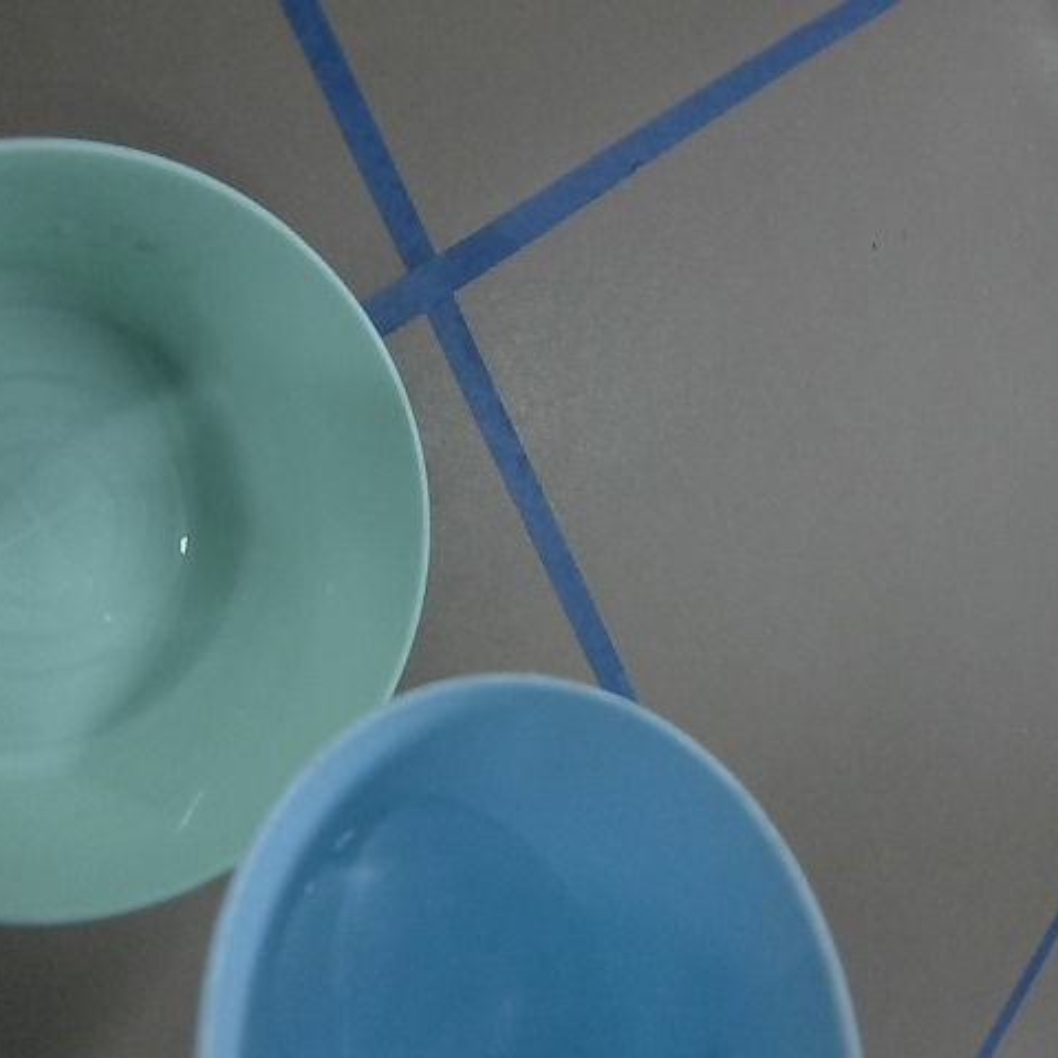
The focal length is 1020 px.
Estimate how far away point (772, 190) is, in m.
0.326
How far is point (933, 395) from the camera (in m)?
0.383
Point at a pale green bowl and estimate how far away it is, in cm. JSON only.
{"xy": [69, 519], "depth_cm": 19.7}
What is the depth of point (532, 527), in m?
0.269
